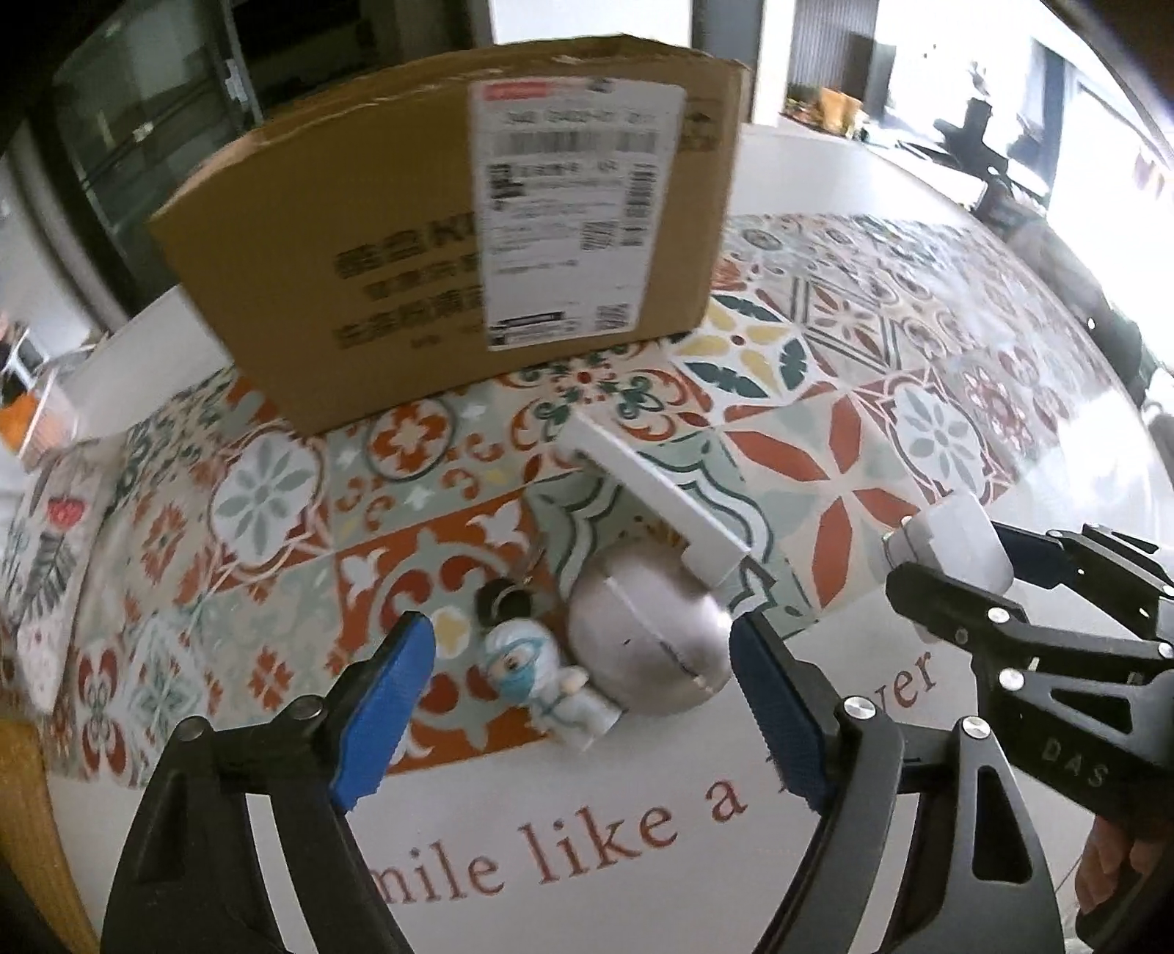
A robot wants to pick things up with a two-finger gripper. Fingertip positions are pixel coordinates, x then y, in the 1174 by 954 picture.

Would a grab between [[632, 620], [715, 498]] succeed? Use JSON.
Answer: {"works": true}

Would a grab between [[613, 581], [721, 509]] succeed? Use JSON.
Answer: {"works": true}

